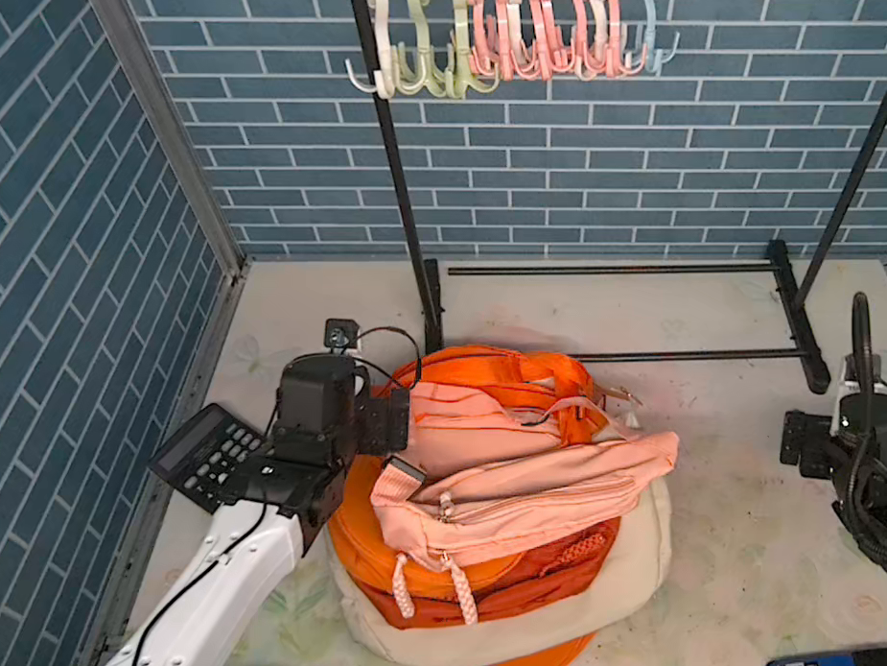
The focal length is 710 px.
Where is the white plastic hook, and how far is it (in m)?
(382, 84), 0.722 m
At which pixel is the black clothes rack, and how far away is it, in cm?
(793, 301), 114.4 cm
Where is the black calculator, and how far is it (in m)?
(208, 455), 0.964 m
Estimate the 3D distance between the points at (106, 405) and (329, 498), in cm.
48.4
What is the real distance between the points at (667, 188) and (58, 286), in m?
0.86
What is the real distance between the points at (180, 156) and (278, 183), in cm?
14.6
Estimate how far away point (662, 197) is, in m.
1.17
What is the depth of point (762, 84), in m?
1.01
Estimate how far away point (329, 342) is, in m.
0.72
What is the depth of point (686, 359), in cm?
109.7
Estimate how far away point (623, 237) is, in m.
1.24
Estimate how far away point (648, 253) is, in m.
1.27
